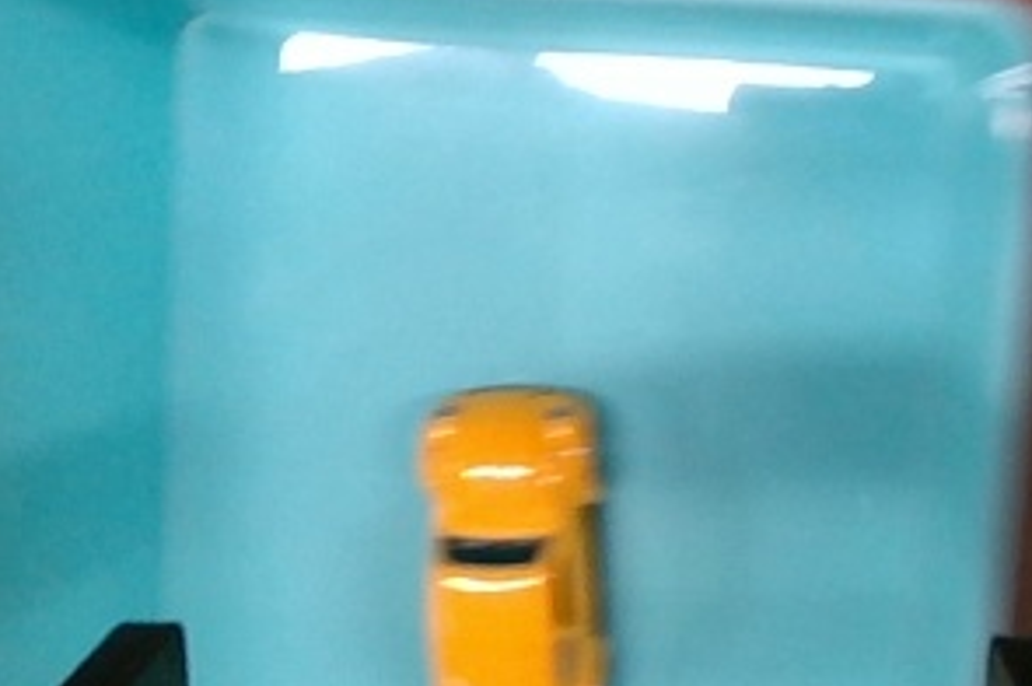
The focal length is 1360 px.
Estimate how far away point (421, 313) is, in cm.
39.0
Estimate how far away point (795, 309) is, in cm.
37.6
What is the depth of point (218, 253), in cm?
39.7
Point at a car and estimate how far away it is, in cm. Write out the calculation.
Location: (509, 575)
Edges: (432, 578), (599, 573)
Apparent size = √((599 - 432)² + (578 - 573)²) = 167 px
Physical size ≈ 4.5 cm
Distance = focal length × physical size / apparent size = 1360 × 4.5 / 167 = 36.6 cm
